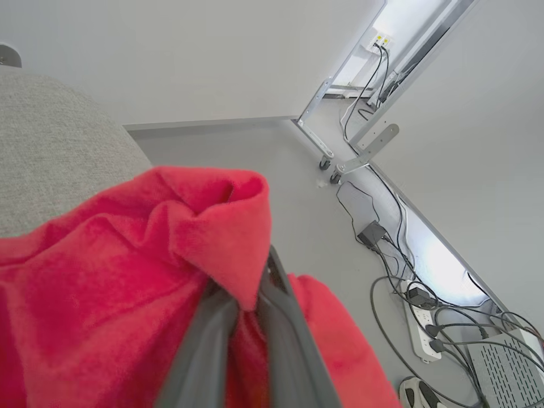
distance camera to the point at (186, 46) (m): 0.514
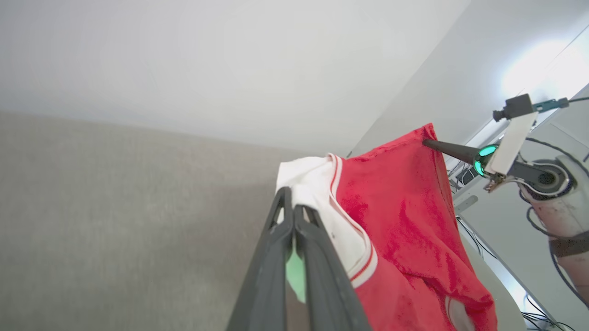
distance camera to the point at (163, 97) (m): 0.399
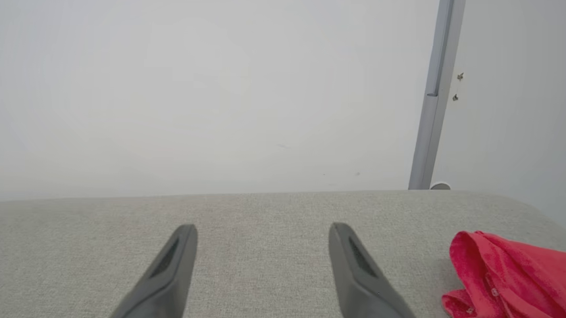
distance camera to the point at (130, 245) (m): 0.362
